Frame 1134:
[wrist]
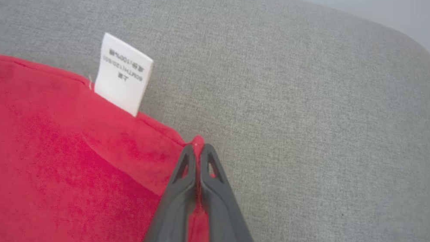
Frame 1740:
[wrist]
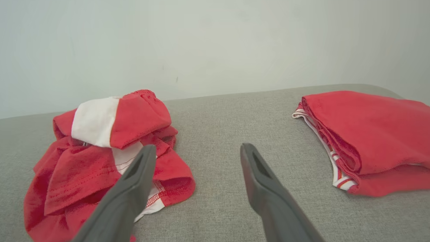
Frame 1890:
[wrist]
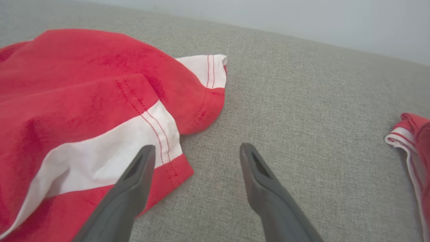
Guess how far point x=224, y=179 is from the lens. 155 mm
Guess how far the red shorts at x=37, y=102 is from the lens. 126 mm
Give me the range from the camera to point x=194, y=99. 167 mm
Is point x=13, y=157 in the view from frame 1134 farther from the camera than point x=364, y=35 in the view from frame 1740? no
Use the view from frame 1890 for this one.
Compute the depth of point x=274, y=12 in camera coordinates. 413 mm
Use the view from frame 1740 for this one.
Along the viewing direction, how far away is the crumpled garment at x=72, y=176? 172 mm
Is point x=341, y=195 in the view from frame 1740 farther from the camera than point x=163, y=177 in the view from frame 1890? yes
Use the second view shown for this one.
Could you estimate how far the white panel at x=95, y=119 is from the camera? 197 mm
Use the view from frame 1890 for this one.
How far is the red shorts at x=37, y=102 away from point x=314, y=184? 196 mm
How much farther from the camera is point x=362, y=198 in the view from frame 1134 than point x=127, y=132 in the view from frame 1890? 25 mm
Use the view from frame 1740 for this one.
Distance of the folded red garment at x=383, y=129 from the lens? 241 mm
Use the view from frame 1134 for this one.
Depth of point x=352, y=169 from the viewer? 173 mm
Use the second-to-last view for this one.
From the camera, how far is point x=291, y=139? 286 mm
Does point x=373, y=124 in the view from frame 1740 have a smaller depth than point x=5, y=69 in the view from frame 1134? no
